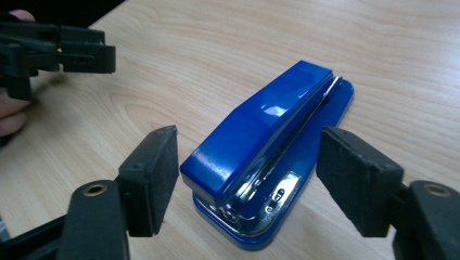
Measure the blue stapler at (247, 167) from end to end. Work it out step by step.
Actual span ≈ 11.6 cm
Edges: (212, 225), (312, 64)
Span in the image = √((312 − 212)² + (225 − 64)²) = 190 px
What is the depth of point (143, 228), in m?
0.069
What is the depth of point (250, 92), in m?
0.197
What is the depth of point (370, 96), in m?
0.171
